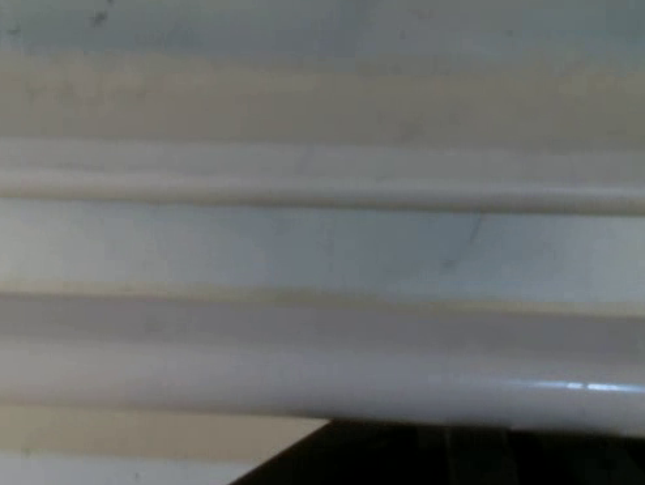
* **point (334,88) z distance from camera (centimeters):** 30.3
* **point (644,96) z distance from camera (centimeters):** 29.1
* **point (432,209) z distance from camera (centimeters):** 28.7
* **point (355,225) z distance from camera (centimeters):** 28.8
